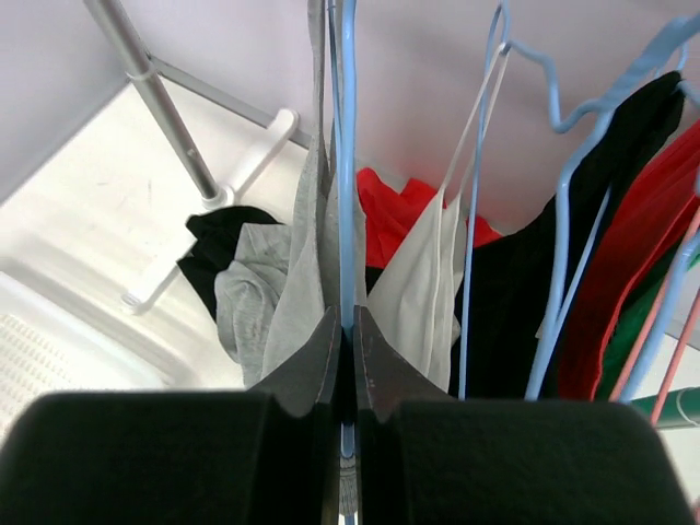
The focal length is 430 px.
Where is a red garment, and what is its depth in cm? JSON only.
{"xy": [392, 212], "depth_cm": 58.9}
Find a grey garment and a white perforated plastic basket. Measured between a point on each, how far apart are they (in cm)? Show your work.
Grey garment: at (248, 289), depth ~ 51.5 cm
White perforated plastic basket: at (51, 352), depth ~ 53.4 cm
Offset in the image plane ~ 26.7 cm
Depth offset = 53.4 - 51.5 = 1.9 cm
Total distance = sqrt(offset in the image plane**2 + depth offset**2) = sqrt(26.7**2 + 1.9**2) = 26.8 cm
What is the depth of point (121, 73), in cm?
75.5
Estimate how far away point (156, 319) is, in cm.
55.4
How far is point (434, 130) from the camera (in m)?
0.518
